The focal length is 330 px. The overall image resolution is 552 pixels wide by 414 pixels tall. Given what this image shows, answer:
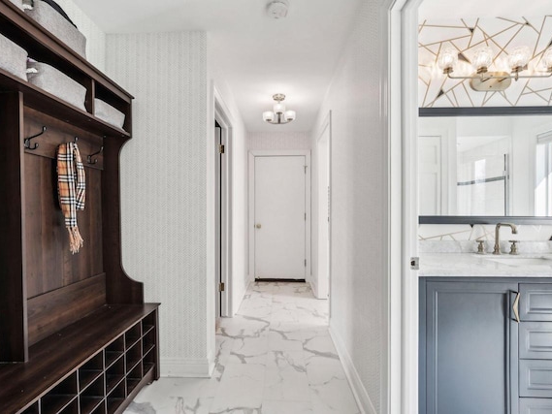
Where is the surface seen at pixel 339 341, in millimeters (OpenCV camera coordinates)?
(509, 1093, 2688)

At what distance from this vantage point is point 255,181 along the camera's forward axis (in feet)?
16.7

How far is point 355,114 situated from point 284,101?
5.14ft

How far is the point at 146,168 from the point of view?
2.22 m

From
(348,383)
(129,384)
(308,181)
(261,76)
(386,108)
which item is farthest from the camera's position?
(308,181)

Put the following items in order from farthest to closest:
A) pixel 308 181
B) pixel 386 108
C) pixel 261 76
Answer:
pixel 308 181 > pixel 261 76 > pixel 386 108

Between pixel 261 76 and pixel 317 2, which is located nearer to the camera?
pixel 317 2

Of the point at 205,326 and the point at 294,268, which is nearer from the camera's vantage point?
the point at 205,326

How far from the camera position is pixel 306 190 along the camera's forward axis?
16.7 feet

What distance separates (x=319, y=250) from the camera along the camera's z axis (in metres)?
4.20

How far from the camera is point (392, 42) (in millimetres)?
1522

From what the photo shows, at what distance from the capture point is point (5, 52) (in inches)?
45.1

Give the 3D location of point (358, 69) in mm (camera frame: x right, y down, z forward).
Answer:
(508, -852, 2053)

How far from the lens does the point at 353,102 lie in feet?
7.23

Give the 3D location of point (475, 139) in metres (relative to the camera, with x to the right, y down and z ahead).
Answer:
(1.35, -0.46, 2.26)

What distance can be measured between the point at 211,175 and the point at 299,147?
2.86 m

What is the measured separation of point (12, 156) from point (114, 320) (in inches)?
40.2

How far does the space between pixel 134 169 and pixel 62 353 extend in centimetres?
120

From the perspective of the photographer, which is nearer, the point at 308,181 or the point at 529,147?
the point at 529,147

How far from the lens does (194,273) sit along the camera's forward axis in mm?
2232

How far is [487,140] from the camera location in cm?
226

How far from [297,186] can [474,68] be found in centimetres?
312

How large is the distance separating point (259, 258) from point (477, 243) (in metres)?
3.39
